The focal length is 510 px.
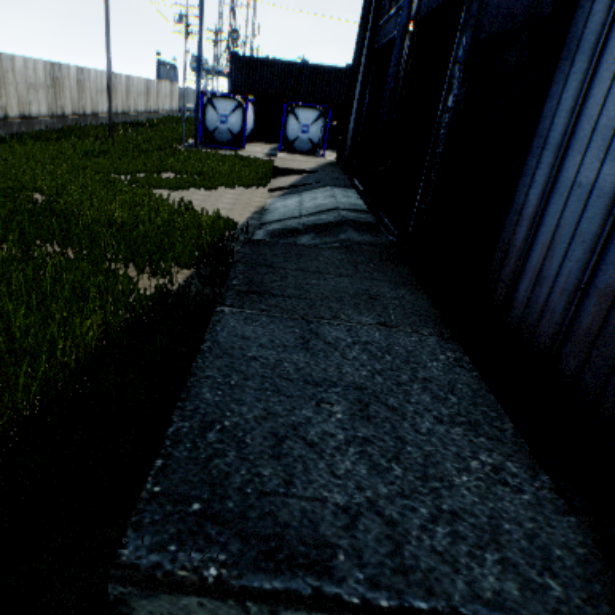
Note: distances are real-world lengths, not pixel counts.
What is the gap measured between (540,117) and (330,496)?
5.10 m

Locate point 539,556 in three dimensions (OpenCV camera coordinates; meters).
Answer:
(1.48, 1.62, 3.24)

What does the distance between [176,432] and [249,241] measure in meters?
6.55

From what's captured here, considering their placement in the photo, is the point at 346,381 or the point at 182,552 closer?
the point at 182,552

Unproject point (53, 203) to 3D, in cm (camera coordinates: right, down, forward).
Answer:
(-645, -257, 1284)

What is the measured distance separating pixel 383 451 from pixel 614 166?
3122 mm

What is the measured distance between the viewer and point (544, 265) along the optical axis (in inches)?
223

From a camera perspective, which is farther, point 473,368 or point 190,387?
point 473,368

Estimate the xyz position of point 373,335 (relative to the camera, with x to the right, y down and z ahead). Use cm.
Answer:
(79, 39, 641)

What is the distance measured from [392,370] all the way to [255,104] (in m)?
37.9

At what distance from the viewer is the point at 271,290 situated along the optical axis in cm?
747

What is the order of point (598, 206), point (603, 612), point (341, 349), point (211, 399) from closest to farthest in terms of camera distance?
point (603, 612), point (211, 399), point (598, 206), point (341, 349)

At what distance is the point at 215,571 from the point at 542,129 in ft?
19.2

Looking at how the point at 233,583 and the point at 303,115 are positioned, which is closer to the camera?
the point at 233,583

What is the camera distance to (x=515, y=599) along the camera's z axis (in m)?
2.87

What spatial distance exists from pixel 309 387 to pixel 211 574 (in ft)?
7.95

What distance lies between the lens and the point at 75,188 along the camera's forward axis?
47.2 feet

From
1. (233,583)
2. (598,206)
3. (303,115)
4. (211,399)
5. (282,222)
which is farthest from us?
(303,115)

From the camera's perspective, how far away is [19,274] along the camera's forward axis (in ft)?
24.6

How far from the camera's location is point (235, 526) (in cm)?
302

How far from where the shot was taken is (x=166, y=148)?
28.3 metres

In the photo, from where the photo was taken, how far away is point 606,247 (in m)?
4.70

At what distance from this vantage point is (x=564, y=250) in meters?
5.33
